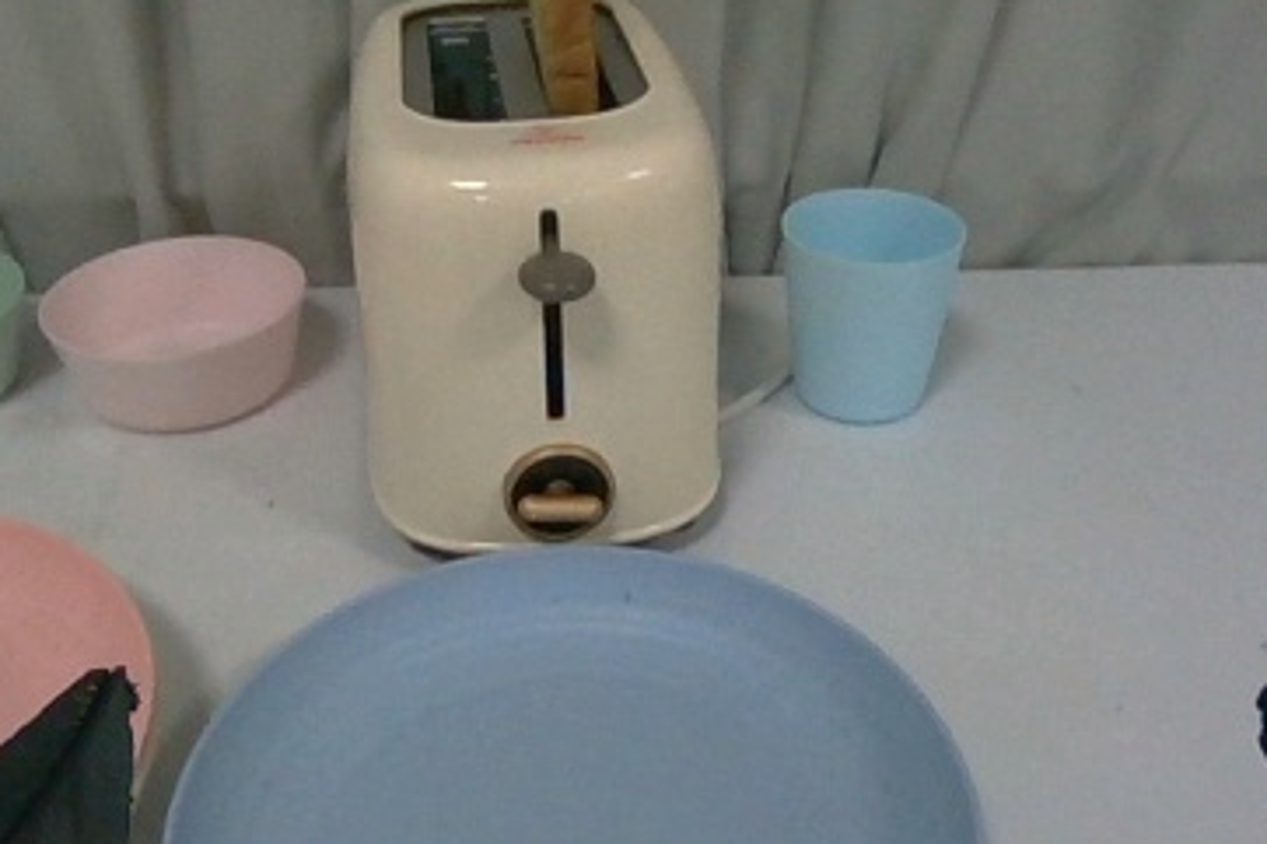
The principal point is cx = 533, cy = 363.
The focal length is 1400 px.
[request] Provide the 3D position vector of the toaster in the camera's frame, axes x right, y down, z forward, in millimetres.
[reply] (1, -37, 456)
[request] If the camera's axes are x right, y down, z forward, what are the coordinates of the whole blue cup relative to the camera, in millimetres?
[reply] (127, -32, 565)
